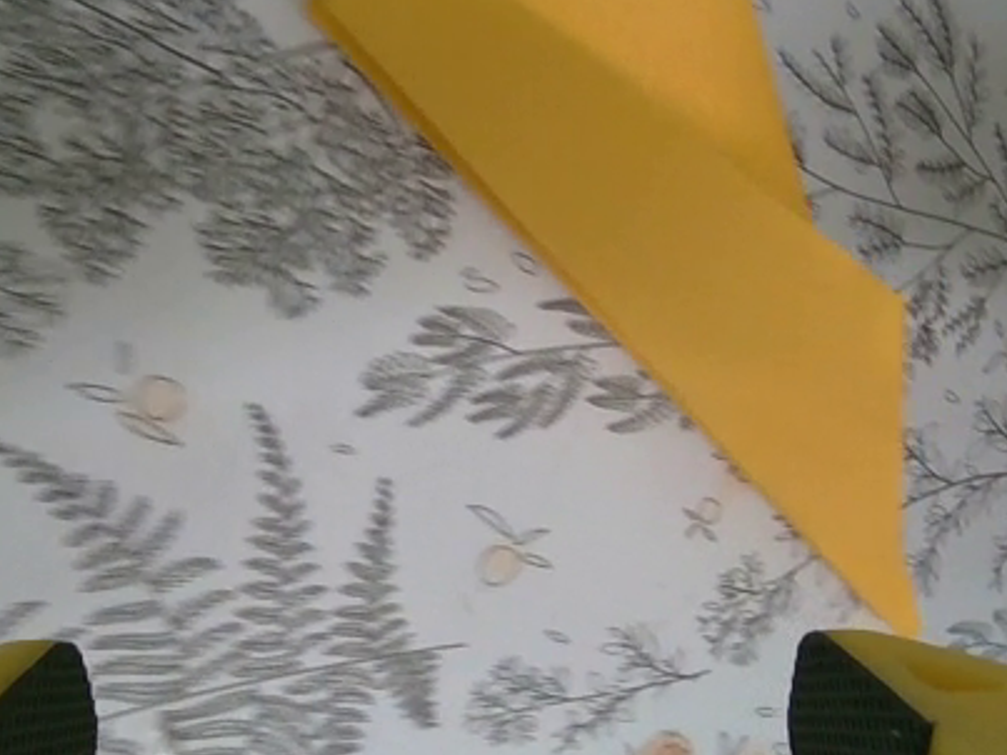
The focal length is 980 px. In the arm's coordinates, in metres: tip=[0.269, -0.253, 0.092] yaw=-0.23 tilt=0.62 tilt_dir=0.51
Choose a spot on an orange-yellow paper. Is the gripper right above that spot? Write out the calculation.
Orange-yellow paper: at (625, 146)
Where the gripper would land: (221, 510)
Error right in the image ≈ 0.061 m
Error up in the image ≈ 0.059 m
Image right, in the arm's axes = (cos(yaw), sin(yaw)) = (cos(-0.23), sin(-0.23)) = (0.974, -0.228)
Image up, in the arm's axes = (-sin(yaw), cos(yaw)) = (0.228, 0.974)
Move = error right · image right + error up · image up = 0.061 · (0.974, -0.228) + 0.059 · (0.228, 0.974) = (0.073, 0.044) m
New position = tip + move = (0.269, -0.253) + (0.073, 0.044) = (0.342, -0.209) m
Distance to move = √(0.073² + 0.044²) = 0.085 m
Lined up (within 0.02 m)? 0.085 ≥ 0.02, so no
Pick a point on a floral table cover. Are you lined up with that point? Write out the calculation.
Floral table cover: at (53, 308)
Where the gripper would land: (221, 510)
Error right in the image ≈ -0.025 m
Error up in the image ≈ 0.034 m
Image right, in the arm's axes = (cos(yaw), sin(yaw)) = (cos(-0.23), sin(-0.23)) = (0.974, -0.228)
Image up, in the arm's axes = (-sin(yaw), cos(yaw)) = (0.228, 0.974)
Move = error right · image right + error up · image up = -0.025 · (0.974, -0.228) + 0.034 · (0.228, 0.974) = (-0.017, 0.039) m
New position = tip + move = (0.269, -0.253) + (-0.017, 0.039) = (0.252, -0.214) m
Distance to move = √((-0.017)² + 0.039²) = 0.043 m
Lined up (within 0.02 m)? 0.043 ≥ 0.02, so no
